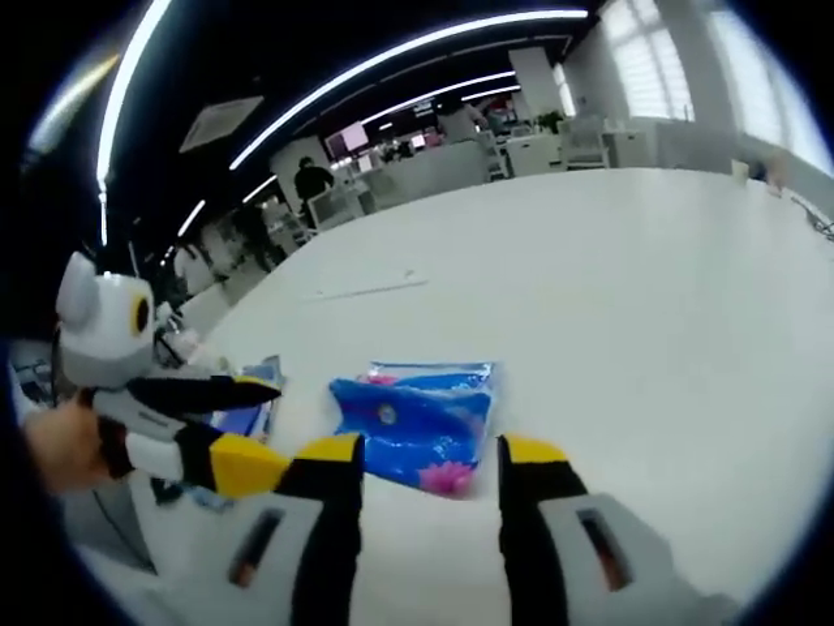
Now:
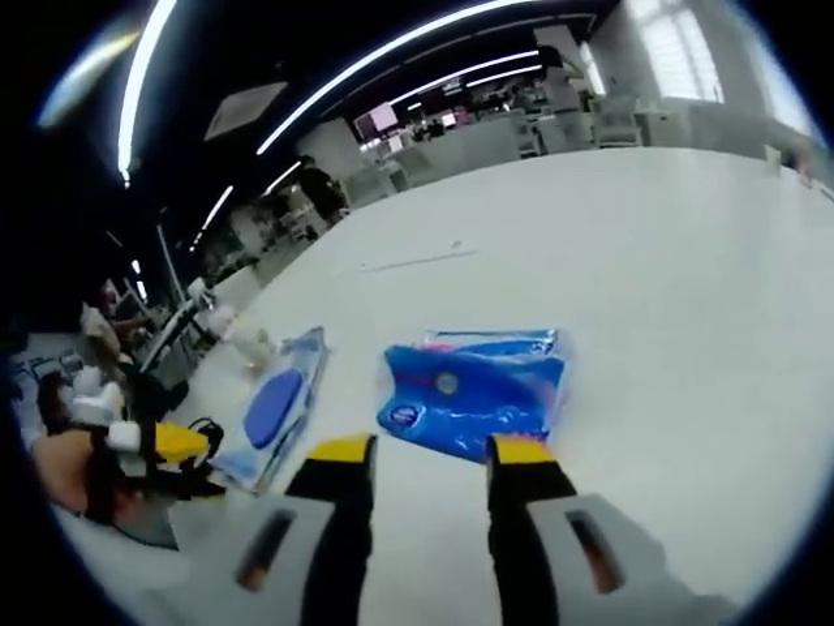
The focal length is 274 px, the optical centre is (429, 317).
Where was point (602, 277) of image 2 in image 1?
[547, 307]
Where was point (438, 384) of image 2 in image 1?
[380, 414]
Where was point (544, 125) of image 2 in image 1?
[512, 147]
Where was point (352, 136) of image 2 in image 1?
[324, 154]
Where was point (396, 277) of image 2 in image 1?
[351, 306]
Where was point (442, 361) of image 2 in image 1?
[383, 394]
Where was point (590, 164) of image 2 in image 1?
[550, 189]
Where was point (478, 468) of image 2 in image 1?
[416, 494]
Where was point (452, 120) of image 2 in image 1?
[422, 142]
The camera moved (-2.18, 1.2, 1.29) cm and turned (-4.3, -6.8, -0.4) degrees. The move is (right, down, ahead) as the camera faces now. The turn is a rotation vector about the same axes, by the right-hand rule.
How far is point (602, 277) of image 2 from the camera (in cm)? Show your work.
Same point in image 1: (547, 307)
Lens distortion: too large to triangulate
Depth by eye ~ 23.1 cm
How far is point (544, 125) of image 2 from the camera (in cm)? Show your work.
Same point in image 1: (512, 147)
Lens distortion: too large to triangulate
Depth by eye ~ 208.6 cm
